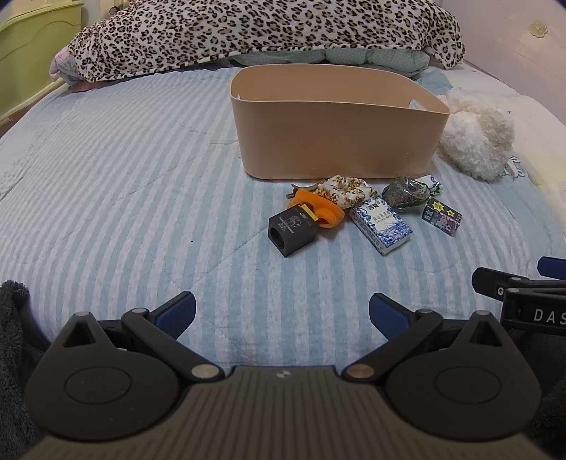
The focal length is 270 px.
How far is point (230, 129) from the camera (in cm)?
43.5
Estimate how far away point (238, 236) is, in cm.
27.9
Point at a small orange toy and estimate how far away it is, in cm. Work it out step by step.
Location: (329, 213)
Edge pixels: (295, 195), (339, 222)
Size in pixels = sqrt((339 - 295)^2 + (222 - 195)^2) = 52 px
Physical size ≈ 5.5 cm
Depth = focal length * physical size / size in pixels = 270 * 5.5 / 52 = 28.6 cm
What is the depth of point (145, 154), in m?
0.378
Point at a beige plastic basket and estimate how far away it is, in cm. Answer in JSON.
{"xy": [307, 120], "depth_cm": 26.7}
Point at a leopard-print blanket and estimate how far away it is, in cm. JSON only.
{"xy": [154, 35], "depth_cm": 59.9}
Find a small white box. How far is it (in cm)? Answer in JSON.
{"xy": [374, 218], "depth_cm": 27.4}
